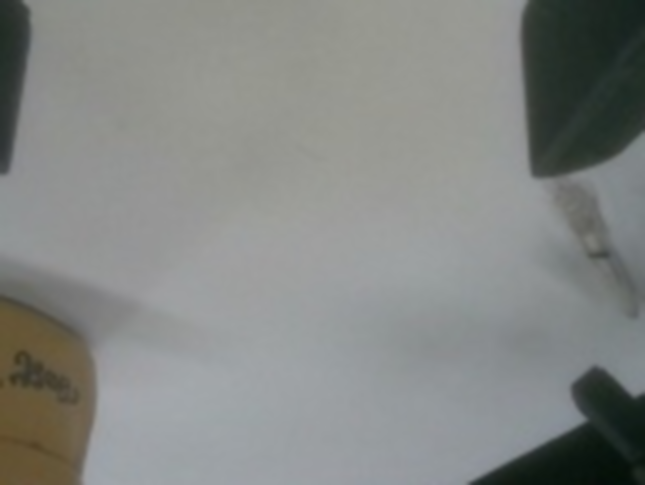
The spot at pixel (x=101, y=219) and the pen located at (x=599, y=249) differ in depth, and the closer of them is the spot at pixel (x=101, y=219).
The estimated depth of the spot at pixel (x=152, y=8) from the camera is 19.8 centimeters.
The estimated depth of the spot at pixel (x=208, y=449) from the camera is 42.1 centimeters.
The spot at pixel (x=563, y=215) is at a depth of 31.6 centimeters.
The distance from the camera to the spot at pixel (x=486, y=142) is 26.8 centimeters.
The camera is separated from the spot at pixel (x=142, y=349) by 32.8 centimeters.
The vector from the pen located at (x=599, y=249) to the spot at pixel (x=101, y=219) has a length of 22.6 centimeters.
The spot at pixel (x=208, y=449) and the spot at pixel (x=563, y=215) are 23.7 centimeters apart.
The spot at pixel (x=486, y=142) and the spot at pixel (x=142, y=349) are 17.5 centimeters apart.
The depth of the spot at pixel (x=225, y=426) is 40.4 centimeters.
